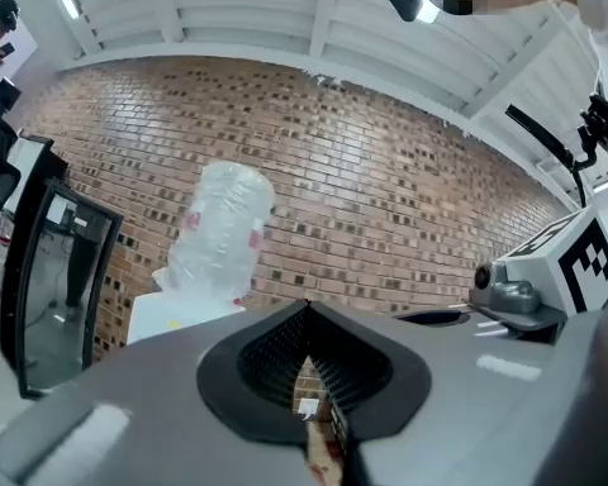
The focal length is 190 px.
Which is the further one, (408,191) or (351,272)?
(408,191)

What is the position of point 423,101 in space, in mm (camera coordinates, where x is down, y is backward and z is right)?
(-1155, -1175, 1022)

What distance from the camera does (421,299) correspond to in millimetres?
923

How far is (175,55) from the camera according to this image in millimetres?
953

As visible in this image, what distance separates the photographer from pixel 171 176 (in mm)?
846

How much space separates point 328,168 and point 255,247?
0.621 metres

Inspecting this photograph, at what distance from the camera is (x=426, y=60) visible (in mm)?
1011

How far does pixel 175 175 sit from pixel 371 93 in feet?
4.710

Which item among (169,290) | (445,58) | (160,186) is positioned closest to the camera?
(169,290)

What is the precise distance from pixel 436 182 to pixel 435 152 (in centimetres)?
26.1

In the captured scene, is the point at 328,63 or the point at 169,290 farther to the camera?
the point at 328,63

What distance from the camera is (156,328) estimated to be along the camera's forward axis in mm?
398

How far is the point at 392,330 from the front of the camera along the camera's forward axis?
0.232ft

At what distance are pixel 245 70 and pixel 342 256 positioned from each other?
56.24 inches

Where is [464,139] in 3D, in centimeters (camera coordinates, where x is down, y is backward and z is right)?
(-82.7, -117.7, 137.2)

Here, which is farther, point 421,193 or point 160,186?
point 421,193

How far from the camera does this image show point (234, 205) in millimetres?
510

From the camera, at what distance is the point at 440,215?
3.326ft

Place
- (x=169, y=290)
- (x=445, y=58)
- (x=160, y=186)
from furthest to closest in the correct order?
(x=445, y=58) > (x=160, y=186) > (x=169, y=290)

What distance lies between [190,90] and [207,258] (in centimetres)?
124.7

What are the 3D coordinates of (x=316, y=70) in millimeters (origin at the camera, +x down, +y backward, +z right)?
(-1279, -1074, 89)

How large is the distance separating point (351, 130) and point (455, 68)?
1338mm

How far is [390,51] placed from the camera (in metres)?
1.039
